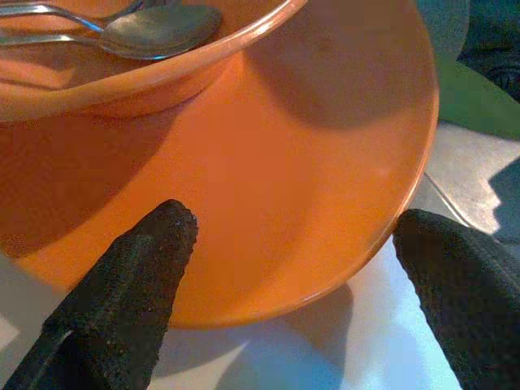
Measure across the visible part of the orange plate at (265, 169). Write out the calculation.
True size ≈ 15.3 cm
Edge pixels: (22, 267), (436, 101)
Size in pixels = √((436 - 22)² + (267 - 101)²) = 446 px
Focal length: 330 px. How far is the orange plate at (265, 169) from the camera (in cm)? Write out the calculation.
Distance = focal length × true size / size in pixels = 330 × 15.3 / 446 = 11.3 cm
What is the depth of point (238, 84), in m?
0.142
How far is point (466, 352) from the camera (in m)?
0.071
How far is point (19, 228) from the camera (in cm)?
10.4
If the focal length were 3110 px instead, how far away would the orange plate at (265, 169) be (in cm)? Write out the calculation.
Distance = focal length × true size / size in pixels = 3110 × 15.3 / 446 = 106.7 cm
